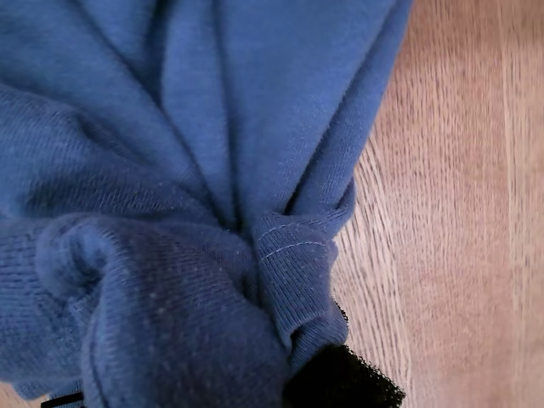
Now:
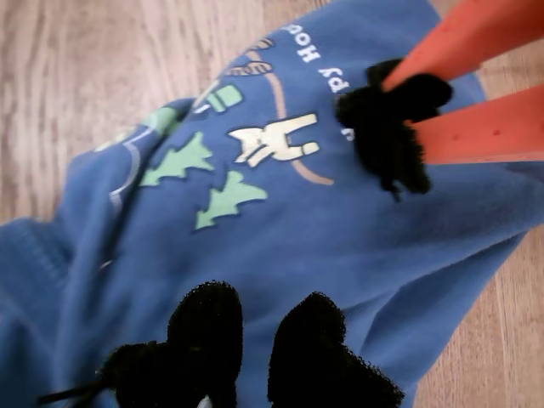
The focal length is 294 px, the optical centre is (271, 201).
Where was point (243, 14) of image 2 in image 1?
out of view
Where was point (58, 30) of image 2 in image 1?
out of view
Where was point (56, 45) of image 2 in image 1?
out of view
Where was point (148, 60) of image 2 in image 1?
out of view
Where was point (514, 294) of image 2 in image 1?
[530, 134]
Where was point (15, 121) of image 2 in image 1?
out of view
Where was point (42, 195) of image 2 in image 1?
out of view
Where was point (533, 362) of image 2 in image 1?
out of view
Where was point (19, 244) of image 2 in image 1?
out of view
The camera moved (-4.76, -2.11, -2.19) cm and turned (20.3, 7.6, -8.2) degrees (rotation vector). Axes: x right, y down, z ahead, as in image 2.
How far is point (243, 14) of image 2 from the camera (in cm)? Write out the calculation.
Same point in image 1: out of view, so can't triangulate
Estimated depth ≈ 18.9 cm
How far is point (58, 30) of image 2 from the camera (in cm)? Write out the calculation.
Same point in image 1: out of view, so can't triangulate
Estimated depth ≈ 16.3 cm
